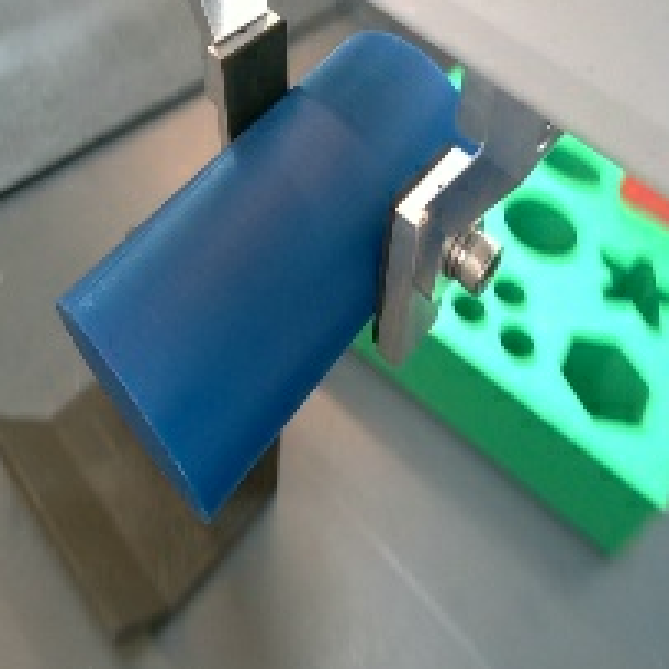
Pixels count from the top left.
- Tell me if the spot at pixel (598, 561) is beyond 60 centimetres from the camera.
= No
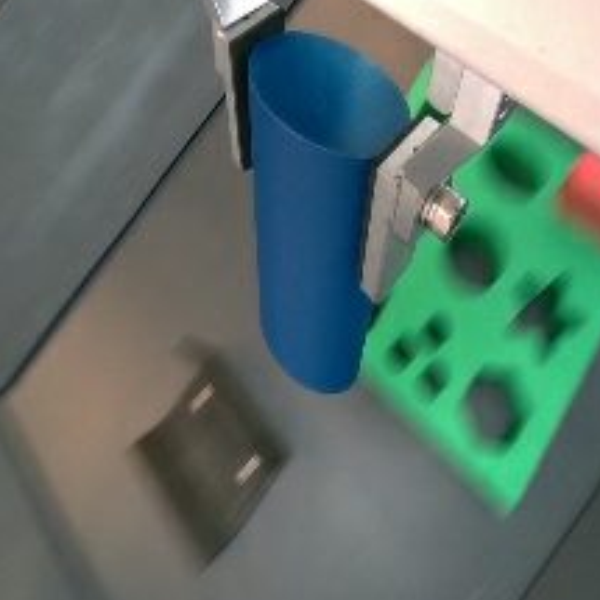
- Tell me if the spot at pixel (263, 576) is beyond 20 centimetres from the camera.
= Yes
